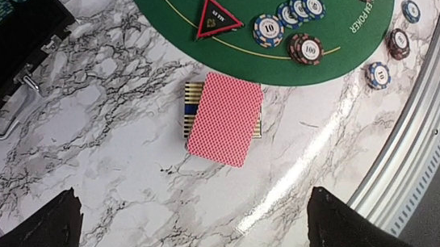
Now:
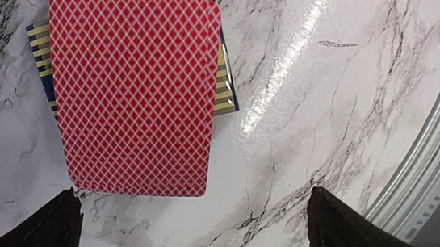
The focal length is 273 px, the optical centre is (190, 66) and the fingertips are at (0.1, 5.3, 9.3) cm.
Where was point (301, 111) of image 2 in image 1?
[287, 152]
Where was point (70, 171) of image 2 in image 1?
[189, 142]
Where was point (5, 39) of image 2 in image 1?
[162, 84]
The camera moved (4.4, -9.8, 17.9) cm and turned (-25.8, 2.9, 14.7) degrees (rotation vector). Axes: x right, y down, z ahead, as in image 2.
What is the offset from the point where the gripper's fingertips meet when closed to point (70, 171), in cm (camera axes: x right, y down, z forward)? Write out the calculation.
In image 1: (189, 142)
Lens distortion: large, but it has little effect on this depth
Without the rotation = (189, 142) rotated by (25.8, -2.9, -14.7) degrees = (178, 18)
Parallax in y = 18 − 171 = -153 px
Pixels from centre = 18 − 66 = -48 px
Depth = (focal length × move down − pixels from centre × move ahead) ÷ parallax = (273 × (-9.8) − (-48) × 17.9) ÷ (-153) = (-2675.4 − (-859.2)) ÷ (-153) = -1816.2 ÷ (-153) = 11.9 cm
Right of the camera ≈ -5.9 cm
Down from the camera ≈ 5.2 cm
Offset = (right, down, depth) − fingertips = (-5.9, 5.2, 11.9) − (0.1, 5.3, 9.3) = (-6.0, -0.1, 2.6) cm
Would closing now pinch that exact spot? no
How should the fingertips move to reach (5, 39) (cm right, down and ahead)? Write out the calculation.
In image 1: (162, 84)
Lens distortion: too large to triangulate
Depth ≈ 13.1 cm
Right of the camera ≈ -10.6 cm
Down from the camera ≈ -1.6 cm
Offset = (right, down, depth) − fingertips = (-10.6, -1.6, 13.1) − (0.1, 5.3, 9.3) = (-10.7, -6.9, 3.8) cm
Would closing now pinch that exact spot? no
